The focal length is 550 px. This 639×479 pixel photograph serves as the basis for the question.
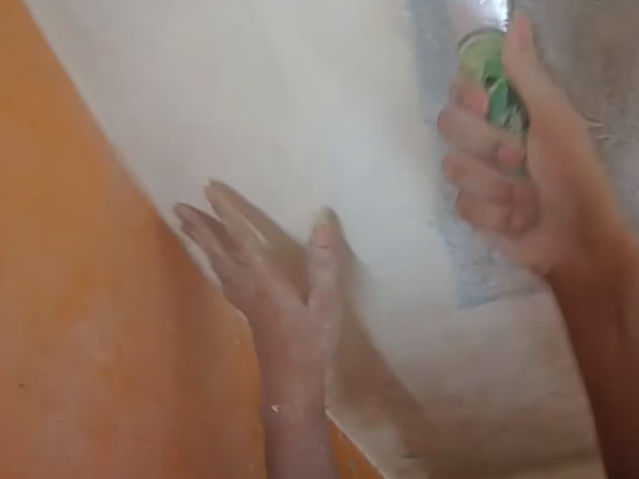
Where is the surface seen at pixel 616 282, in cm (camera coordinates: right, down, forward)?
(15.3, 2.7, 25.9)

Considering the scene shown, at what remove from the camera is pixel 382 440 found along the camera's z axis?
0.952m

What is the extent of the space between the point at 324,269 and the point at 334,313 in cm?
3.5

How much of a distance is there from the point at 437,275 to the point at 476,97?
29.7 centimetres

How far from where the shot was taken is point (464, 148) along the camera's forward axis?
27.0 centimetres

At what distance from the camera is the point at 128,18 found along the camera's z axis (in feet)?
1.019

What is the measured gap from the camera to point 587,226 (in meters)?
0.249

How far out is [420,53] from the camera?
1.105 feet

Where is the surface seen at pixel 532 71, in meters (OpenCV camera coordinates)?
(0.106, -0.082, 0.250)

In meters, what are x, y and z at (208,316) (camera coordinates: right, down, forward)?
(-0.103, 0.073, 0.502)

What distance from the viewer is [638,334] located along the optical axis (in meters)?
0.268

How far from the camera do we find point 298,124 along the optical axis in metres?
0.392

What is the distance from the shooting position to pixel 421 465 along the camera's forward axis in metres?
1.100

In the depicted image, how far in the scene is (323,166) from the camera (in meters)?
0.429
